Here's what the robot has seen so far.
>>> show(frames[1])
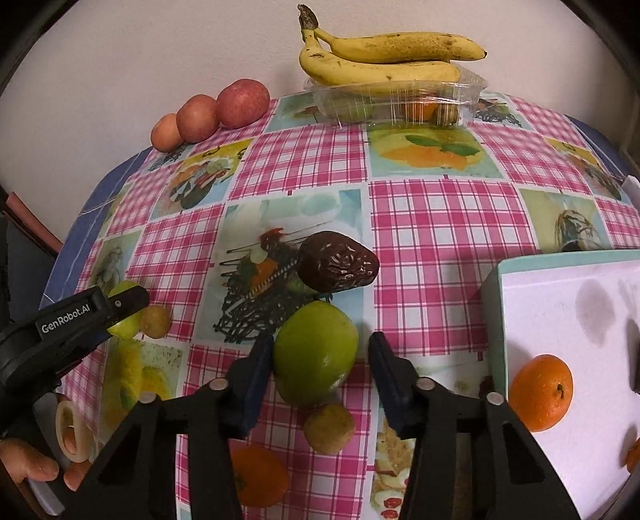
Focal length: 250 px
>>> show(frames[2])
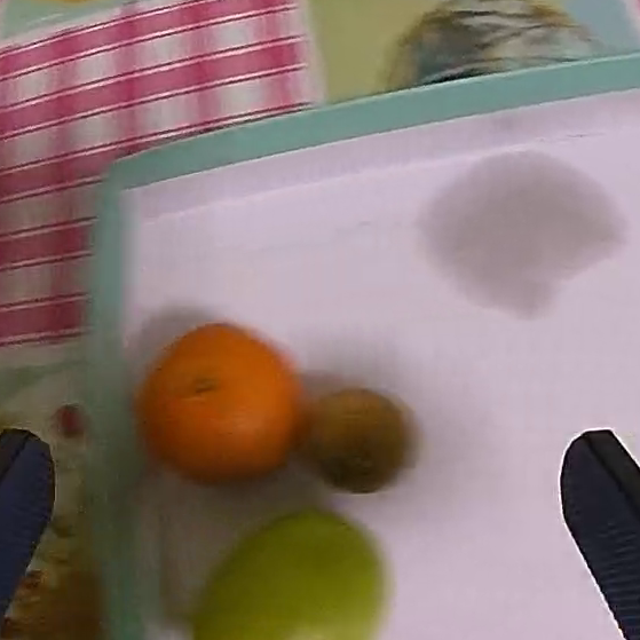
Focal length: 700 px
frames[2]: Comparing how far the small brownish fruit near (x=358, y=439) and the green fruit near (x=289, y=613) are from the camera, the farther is the small brownish fruit.
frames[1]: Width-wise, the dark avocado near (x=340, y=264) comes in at 4 centimeters.
